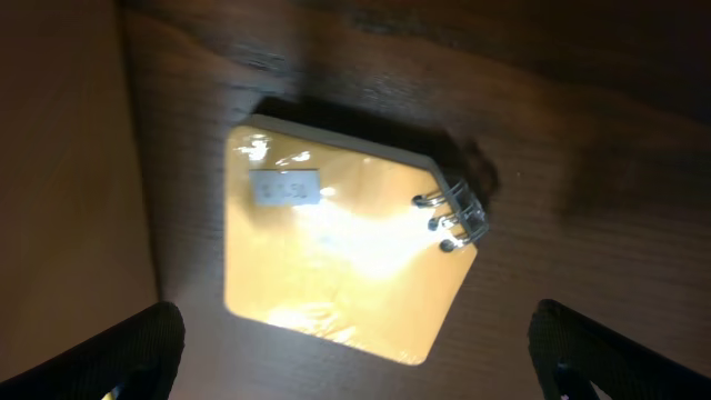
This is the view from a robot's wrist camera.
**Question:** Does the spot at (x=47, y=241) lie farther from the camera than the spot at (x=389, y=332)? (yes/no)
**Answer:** No

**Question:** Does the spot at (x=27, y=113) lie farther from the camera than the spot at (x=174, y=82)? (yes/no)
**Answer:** No

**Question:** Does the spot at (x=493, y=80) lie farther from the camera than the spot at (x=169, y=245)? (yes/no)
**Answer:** No

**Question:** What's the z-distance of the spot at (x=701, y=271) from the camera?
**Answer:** Around 11.6 centimeters

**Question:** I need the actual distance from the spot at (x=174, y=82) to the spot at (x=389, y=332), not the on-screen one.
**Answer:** Around 11.2 centimeters

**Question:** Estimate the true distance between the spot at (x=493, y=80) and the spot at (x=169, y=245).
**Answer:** Around 13.1 centimeters

